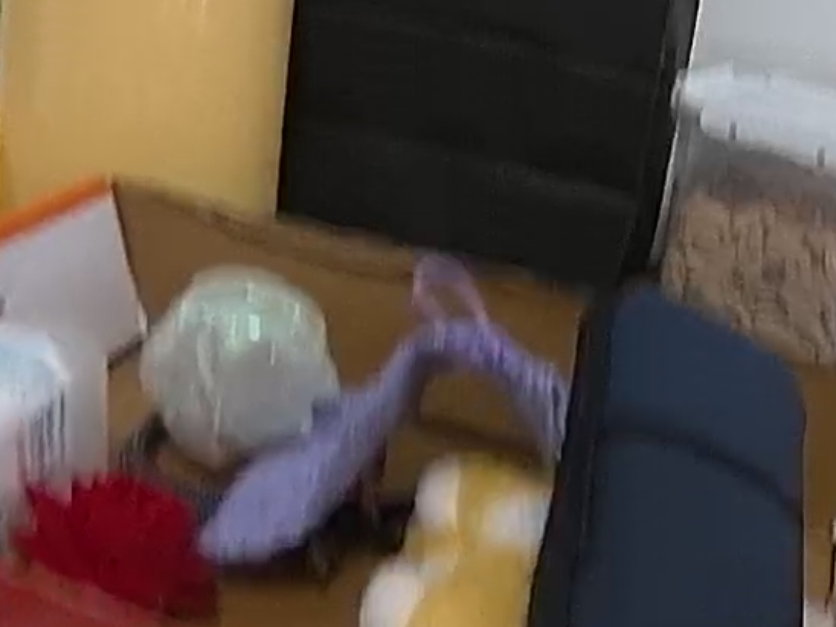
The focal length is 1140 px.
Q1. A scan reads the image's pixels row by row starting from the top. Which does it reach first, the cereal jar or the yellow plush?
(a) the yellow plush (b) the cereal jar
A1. b

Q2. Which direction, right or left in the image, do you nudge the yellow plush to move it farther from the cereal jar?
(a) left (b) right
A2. a

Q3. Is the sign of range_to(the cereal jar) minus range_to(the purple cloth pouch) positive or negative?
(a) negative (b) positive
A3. b

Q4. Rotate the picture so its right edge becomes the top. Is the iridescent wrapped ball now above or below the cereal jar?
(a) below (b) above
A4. a

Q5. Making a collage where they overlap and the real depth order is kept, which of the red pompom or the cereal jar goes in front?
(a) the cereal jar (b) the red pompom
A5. b

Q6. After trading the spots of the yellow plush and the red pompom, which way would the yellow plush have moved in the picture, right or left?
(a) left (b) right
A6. a

